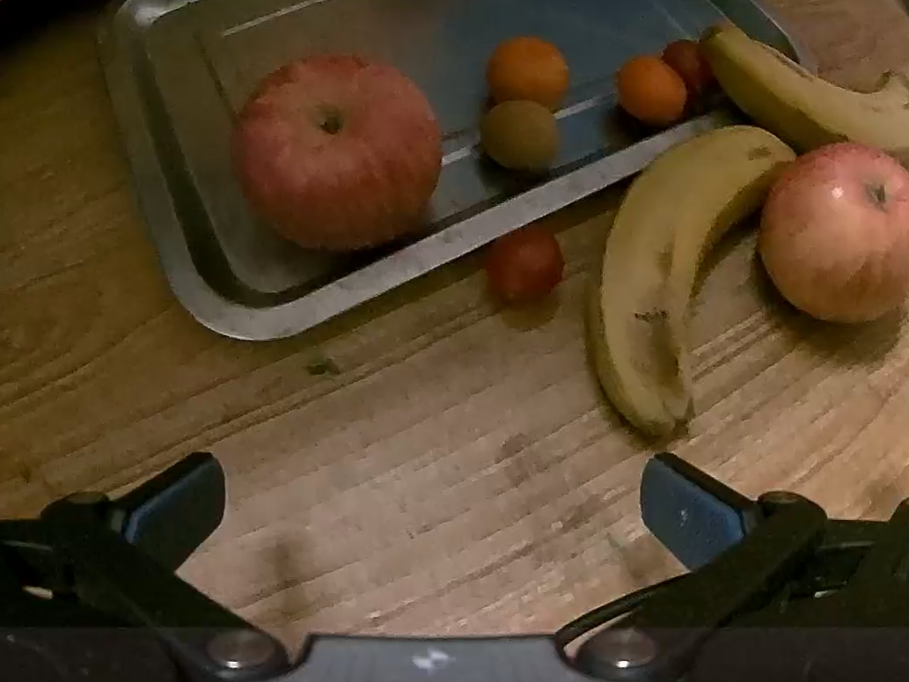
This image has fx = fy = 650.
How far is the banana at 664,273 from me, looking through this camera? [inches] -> 7.3
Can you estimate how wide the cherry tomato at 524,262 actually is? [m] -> 0.025
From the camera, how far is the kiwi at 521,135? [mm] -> 223
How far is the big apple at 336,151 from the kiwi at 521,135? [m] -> 0.075
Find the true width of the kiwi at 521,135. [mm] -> 29
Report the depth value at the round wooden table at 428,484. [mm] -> 185
